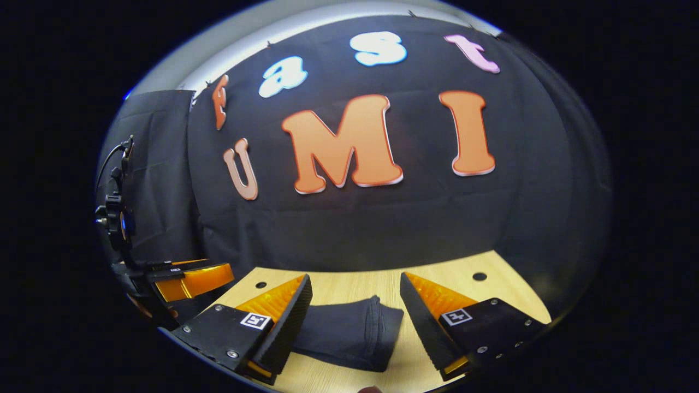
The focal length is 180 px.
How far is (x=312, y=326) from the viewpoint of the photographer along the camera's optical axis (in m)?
0.334

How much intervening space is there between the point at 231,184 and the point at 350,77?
2.168 ft

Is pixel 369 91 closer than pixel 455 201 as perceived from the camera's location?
Yes

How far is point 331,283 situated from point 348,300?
0.131 metres

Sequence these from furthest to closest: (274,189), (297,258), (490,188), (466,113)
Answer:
(297,258), (274,189), (490,188), (466,113)

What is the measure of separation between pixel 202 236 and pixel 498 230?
1.446m

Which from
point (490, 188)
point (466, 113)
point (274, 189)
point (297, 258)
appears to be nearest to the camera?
point (466, 113)

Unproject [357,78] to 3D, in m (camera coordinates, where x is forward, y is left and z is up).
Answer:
(0.418, -0.019, 0.429)

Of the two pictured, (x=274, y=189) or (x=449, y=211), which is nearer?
(x=449, y=211)

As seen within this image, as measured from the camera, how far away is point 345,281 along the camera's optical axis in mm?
576

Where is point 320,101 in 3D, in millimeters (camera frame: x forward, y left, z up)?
(461, 95, 352)

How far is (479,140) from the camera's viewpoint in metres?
0.408

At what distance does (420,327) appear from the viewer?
0.079 m

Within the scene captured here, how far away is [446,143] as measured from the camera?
436 millimetres

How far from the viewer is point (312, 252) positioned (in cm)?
64.1

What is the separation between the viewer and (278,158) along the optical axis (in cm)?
55.1

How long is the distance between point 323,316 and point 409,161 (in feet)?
1.810

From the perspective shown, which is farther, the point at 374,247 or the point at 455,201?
the point at 374,247

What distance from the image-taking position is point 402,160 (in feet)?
1.553

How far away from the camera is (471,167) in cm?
44.1

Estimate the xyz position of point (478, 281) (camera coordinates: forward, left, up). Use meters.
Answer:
(0.384, -0.396, -0.287)

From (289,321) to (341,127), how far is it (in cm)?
51.4

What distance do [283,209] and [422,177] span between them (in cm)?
49.0
